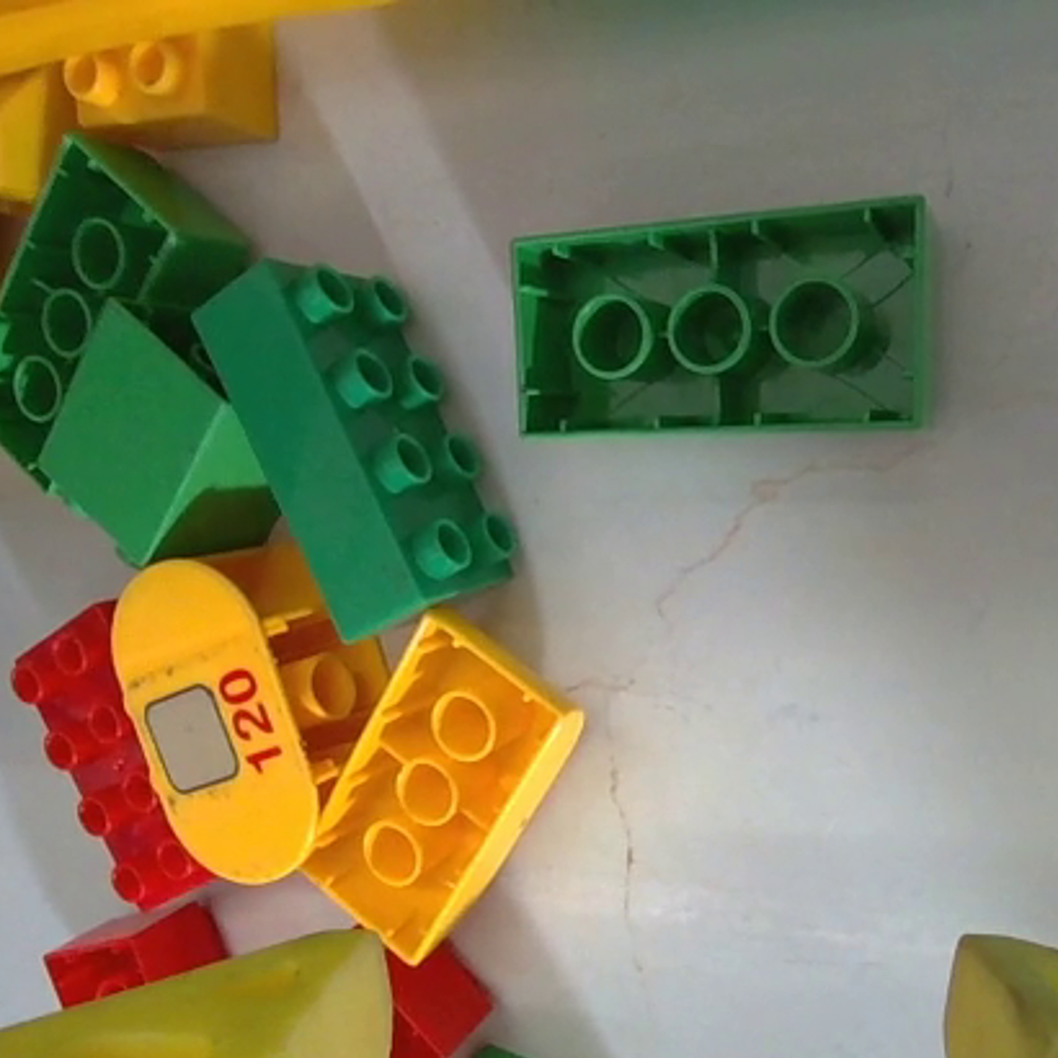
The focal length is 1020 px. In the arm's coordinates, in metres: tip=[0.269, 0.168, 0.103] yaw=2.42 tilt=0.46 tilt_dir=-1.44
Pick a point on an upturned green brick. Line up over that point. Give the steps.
Upturned green brick: at (721, 316)
Where the gripper would land: (847, 729)
Gap right in the image ≈ -0.019 m
Gap up in the image ≈ 0.069 m
Image right, in the arm's axes = (cos(yaw), sin(yaw)) = (cos(2.42), sin(2.42)) = (-0.751, 0.661)
Image up, in the arm's axes = (-sin(yaw), cos(yaw)) = (-0.661, -0.751)
Move = gap right × image right + gap up × image up = -0.019 × (-0.751, 0.661) + 0.069 × (-0.661, -0.751) = (-0.031, -0.064) m
Goal = tip + move = (0.269, 0.168) + (-0.031, -0.064) = (0.238, 0.104) m
Distance to move = √((-0.031)² + (-0.064)²) = 0.071 m
Lined up before the move (within 0.02 m)? 0.071 ≥ 0.02, so no
